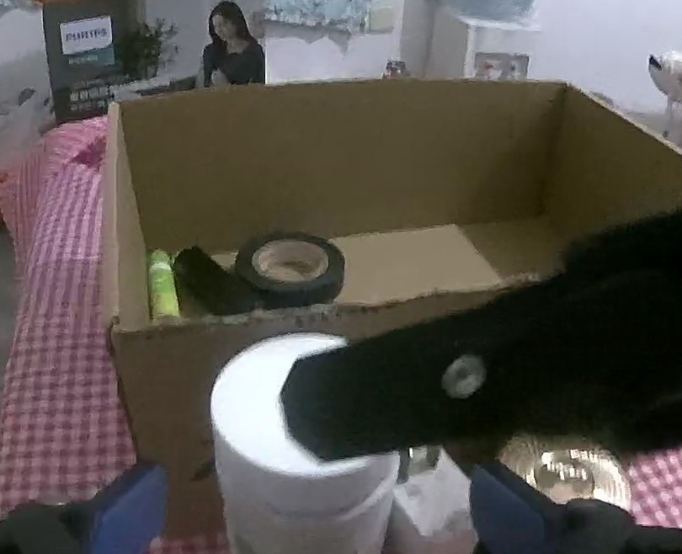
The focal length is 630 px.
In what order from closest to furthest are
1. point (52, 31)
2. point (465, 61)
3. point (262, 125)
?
1. point (262, 125)
2. point (52, 31)
3. point (465, 61)

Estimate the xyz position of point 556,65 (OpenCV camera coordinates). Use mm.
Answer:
(772, -765, 2089)

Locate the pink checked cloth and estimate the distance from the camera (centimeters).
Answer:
(60, 406), 27.5 centimeters

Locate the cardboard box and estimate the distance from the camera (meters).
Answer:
(161, 389), 0.193 meters

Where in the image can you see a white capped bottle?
[304,507]

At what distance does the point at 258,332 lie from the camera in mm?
194

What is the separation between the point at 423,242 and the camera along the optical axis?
42.5 centimetres

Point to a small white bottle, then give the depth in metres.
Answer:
[430,532], 0.184 metres

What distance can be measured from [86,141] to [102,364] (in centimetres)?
29.2

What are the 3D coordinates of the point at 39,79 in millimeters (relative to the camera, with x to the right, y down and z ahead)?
(-897, -610, 1687)

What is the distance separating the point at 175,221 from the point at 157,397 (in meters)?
0.226

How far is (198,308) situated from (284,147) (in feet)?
0.397

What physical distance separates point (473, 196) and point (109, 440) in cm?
29.9

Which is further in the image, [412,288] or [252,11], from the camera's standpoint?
[252,11]

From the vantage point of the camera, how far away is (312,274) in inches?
14.28

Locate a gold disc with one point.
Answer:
(565, 469)

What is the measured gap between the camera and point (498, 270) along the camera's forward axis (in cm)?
39.4

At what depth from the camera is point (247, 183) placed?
1.324 feet

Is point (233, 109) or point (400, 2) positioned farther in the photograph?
point (400, 2)

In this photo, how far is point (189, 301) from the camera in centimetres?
35.0

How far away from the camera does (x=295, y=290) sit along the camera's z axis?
343 mm

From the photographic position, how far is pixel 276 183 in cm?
40.8
